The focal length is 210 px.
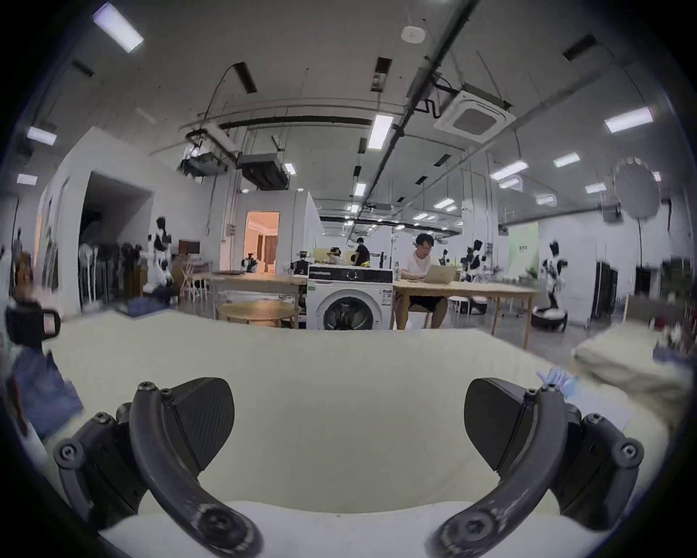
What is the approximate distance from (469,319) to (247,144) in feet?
24.986

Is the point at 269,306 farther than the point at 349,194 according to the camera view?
No

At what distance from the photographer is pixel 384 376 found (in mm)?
523

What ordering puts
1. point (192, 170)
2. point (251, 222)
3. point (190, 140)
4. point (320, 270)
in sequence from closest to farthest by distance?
point (320, 270) → point (190, 140) → point (192, 170) → point (251, 222)

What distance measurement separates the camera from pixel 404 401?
405 mm

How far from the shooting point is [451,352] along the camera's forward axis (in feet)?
2.208

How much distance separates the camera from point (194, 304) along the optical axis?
3.165 m

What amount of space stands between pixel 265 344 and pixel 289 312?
3.383 ft

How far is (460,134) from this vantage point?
8.712ft

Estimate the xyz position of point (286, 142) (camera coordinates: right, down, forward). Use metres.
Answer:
(-2.225, -4.957, 6.208)

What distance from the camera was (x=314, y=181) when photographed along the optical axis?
8451 mm

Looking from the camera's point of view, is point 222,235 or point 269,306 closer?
point 269,306

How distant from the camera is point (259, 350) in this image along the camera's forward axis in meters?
0.629

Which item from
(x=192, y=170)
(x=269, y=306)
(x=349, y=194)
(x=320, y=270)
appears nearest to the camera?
(x=320, y=270)

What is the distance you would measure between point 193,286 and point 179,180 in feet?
9.964

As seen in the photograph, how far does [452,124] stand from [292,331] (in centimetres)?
371.0

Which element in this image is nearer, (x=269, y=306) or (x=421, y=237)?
(x=269, y=306)

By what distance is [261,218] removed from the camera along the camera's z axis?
624.5 centimetres

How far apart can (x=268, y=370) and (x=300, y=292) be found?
42.77 inches

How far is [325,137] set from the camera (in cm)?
603.7

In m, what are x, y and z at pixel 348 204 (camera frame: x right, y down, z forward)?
(-0.004, -3.313, 8.761)

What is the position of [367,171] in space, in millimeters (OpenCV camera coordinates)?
(873, -4808, 8418)

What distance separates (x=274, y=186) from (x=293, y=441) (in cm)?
662.0
